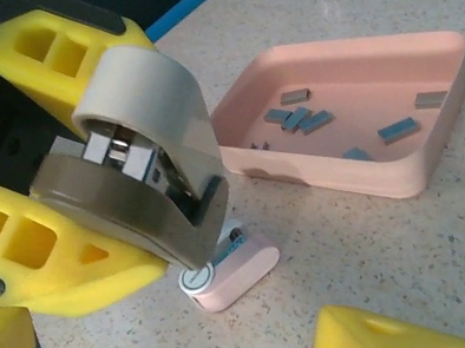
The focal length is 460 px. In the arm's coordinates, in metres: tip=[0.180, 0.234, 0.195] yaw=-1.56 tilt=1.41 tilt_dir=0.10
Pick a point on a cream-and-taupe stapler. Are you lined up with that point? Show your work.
Cream-and-taupe stapler: pixel (141, 112)
Going straight down, the gripper lands: below the picture
Error right in the picture ~ 0.015 m
Error up in the picture ~ 0.018 m
Picture right, in the arm's axes = (cos(yaw), sin(yaw)) = (cos(-1.56), sin(-1.56)) = (0.011, -1.000)
Picture up, in the arm's axes = (-sin(yaw), cos(yaw)) = (1.000, 0.011)
Move = error right * picture right + error up * picture up = 0.015 * (0.011, -1.000) + 0.018 * (1.000, 0.011) = (0.018, -0.015) m
Target = tip + move = (0.180, 0.234) + (0.018, -0.015) = (0.198, 0.219) m
Length of the move = sqrt(0.018**2 + (-0.015)**2) = 0.023 m
Lined up (within 0.02 m)? 0.023 >= 0.02, so no
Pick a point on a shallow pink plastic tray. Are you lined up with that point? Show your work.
Shallow pink plastic tray: pixel (430, 164)
Going straight down, the gripper lands: below the picture
Error right in the picture ~ 0.097 m
Error up in the picture ~ 0.174 m
Picture right, in the arm's axes = (cos(yaw), sin(yaw)) = (cos(-1.56), sin(-1.56)) = (0.011, -1.000)
Picture up, in the arm's axes = (-sin(yaw), cos(yaw)) = (1.000, 0.011)
Move = error right * picture right + error up * picture up = 0.097 * (0.011, -1.000) + 0.174 * (1.000, 0.011) = (0.175, -0.095) m
Target = tip + move = (0.180, 0.234) + (0.175, -0.095) = (0.355, 0.139) m
Length of the move = sqrt(0.175**2 + (-0.095)**2) = 0.199 m
Lined up (within 0.02 m)? 0.199 >= 0.02, so no
